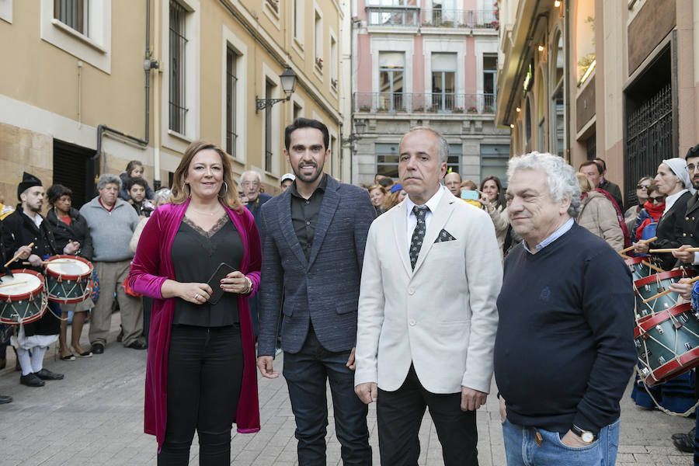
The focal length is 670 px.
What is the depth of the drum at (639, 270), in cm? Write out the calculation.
Edge pixels: (629, 257), (638, 279)
Actual size ≈ 18.2 cm
Size in pixels = √((638 − 629)² + (279 − 257)²) = 24 px
Distance from the camera = focal length × actual size / size in pixels = 670 × 18.2 / 24 = 508.1 cm
